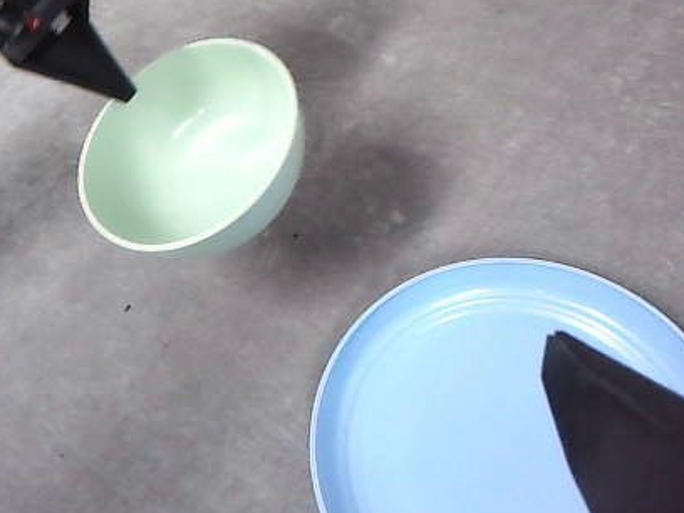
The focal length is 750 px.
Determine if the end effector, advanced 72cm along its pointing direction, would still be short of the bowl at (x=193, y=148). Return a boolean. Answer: false
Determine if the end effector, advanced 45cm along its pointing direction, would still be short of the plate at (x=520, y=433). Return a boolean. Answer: false
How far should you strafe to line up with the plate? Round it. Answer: 13cm to the right, more or less.
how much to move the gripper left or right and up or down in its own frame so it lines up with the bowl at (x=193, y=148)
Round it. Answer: To line the gripper up with the bowl at (x=193, y=148) in its own frame, it should move 5cm to the left and 9cm down.
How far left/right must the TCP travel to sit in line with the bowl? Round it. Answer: 5cm to the left to line up with the bowl.
